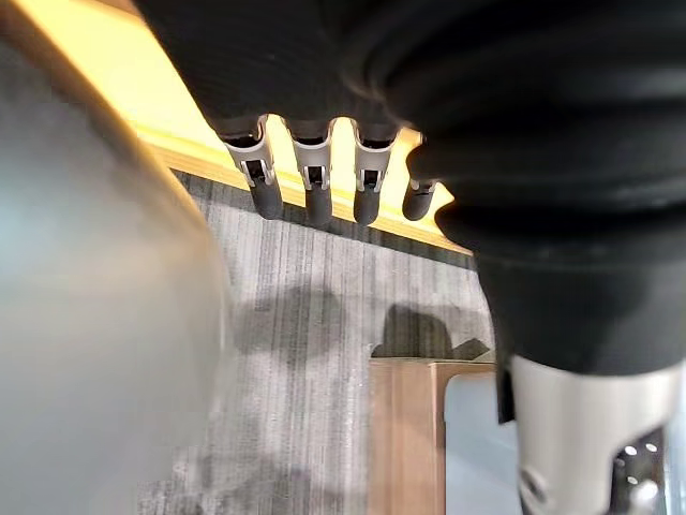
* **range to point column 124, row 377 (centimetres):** 14
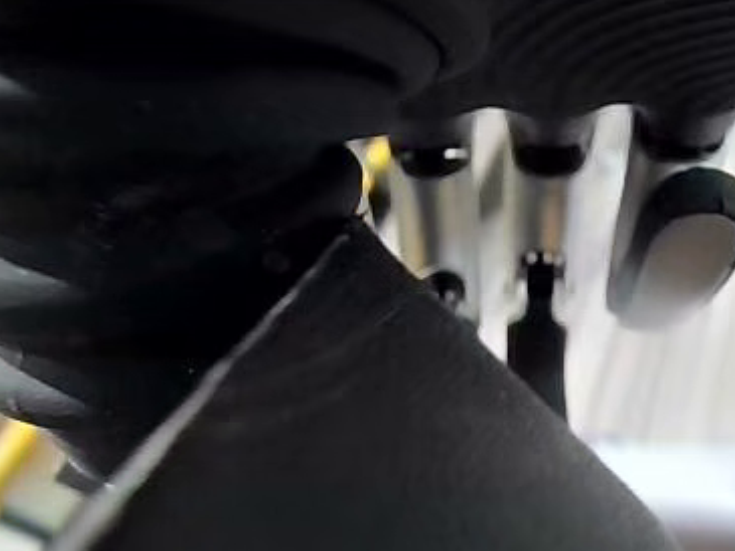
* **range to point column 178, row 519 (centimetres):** 5
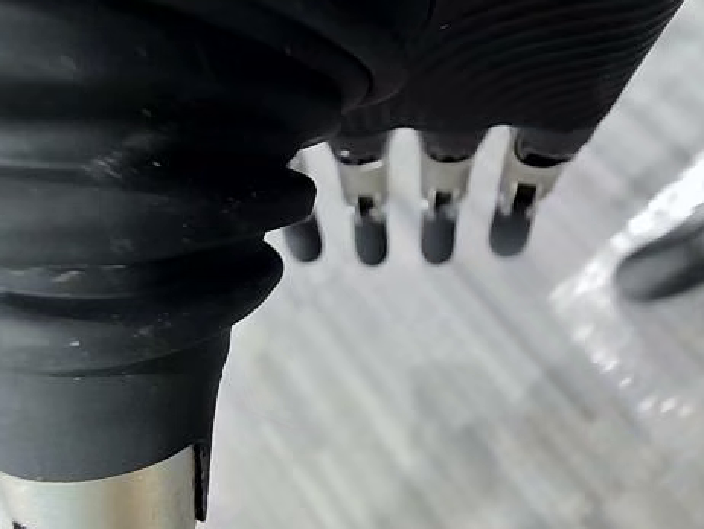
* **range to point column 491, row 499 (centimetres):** 55
